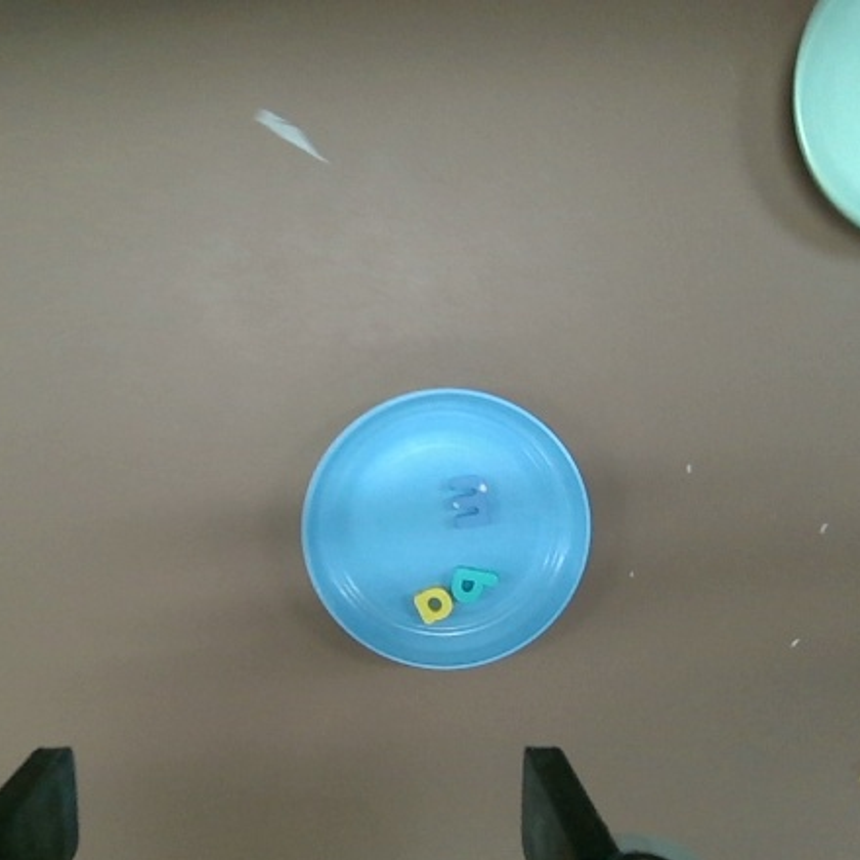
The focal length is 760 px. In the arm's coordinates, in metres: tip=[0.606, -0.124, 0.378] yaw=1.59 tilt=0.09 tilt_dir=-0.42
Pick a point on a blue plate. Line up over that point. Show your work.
Blue plate: pixel (446, 493)
Spot straight below the gripper: (356, 475)
Offset right in the image ≈ 0.063 m
Offset up in the image ≈ -0.014 m
Image right, in the arm's axes = (cos(yaw), sin(yaw)) = (cos(1.59), sin(1.59)) = (-0.019, 1.000)
Image up, in the arm's axes = (-sin(yaw), cos(yaw)) = (-1.000, -0.019)
Move = offset right × image right + offset up × image up = 0.063 × (-0.019, 1.000) + (-0.014) × (-1.000, -0.019) = (0.013, 0.063) m
Goal = tip + move = (0.606, -0.124) + (0.013, 0.063) = (0.619, -0.061) m
Length of the move = √(0.013² + 0.063²) = 0.064 m
Lined up before moving (within 0.02 m)? 0.064 ≥ 0.02, so no
